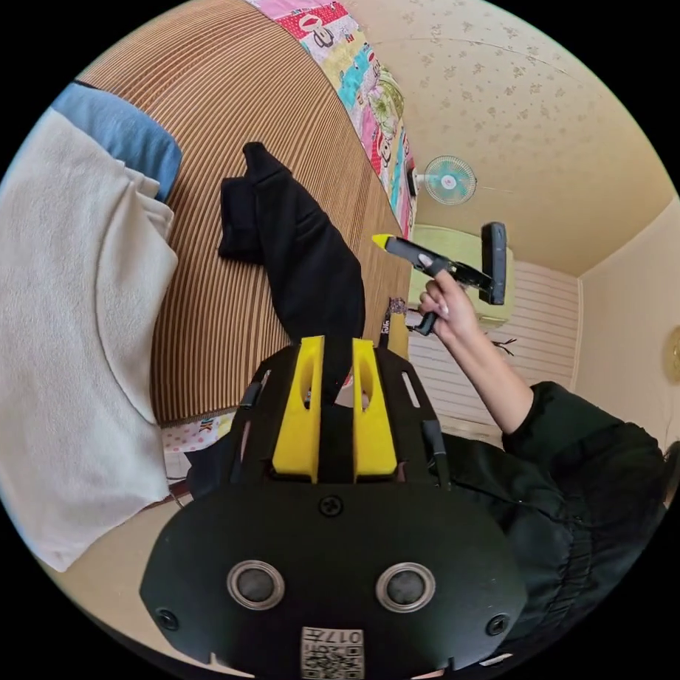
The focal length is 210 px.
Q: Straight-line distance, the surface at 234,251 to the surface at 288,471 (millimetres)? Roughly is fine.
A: A straight line from the surface at 234,251 to the surface at 288,471 would be 297 mm long.
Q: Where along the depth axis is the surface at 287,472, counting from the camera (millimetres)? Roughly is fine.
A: From the viewpoint of this photo, the surface at 287,472 is 59 mm away.
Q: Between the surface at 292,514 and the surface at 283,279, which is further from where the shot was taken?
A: In this photo, of the surface at 283,279 and the surface at 292,514, the more distant one is the surface at 283,279.
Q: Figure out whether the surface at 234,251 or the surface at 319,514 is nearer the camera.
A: The nearer to the camera, of the surface at 319,514 and the surface at 234,251, is the surface at 319,514.
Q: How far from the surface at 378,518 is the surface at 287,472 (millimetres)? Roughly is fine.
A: The 3D distance between the surface at 287,472 and the surface at 378,518 comes to 33 mm.
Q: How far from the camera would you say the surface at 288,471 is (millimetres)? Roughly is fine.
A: Relative to the camera, the surface at 288,471 sits at a depth of 59 mm.
